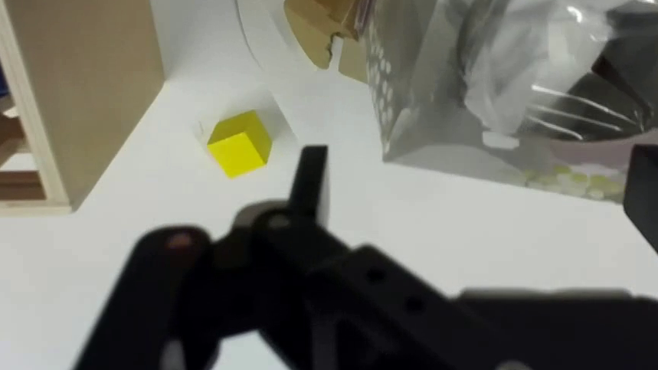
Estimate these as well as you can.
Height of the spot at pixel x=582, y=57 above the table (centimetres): 17.2
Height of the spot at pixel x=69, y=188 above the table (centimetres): 13.4
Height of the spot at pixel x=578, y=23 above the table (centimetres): 17.3
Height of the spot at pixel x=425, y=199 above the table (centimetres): 0.0
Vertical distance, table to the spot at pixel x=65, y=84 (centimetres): 11.4
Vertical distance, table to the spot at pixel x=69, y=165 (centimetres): 12.9
